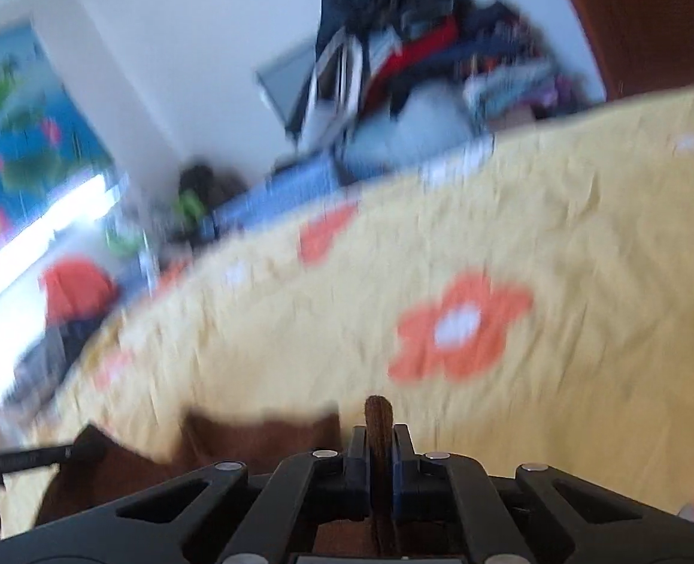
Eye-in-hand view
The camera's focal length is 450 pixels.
Q1. From pixel (427, 95), how far is pixel (161, 196), in cm?
A1. Roughly 190 cm

Q2. What's the difference between how far pixel (267, 72) is and how far pixel (652, 24) is from the camera, in cm?
A2. Roughly 91 cm

Q3. Is distance camera to pixel (247, 11) smaller than 100 cm? Reply YES or NO.
A3. NO

Q4. Which of the two, pixel (161, 196) or pixel (689, 290), is further from the camera?
A4. Pixel (161, 196)

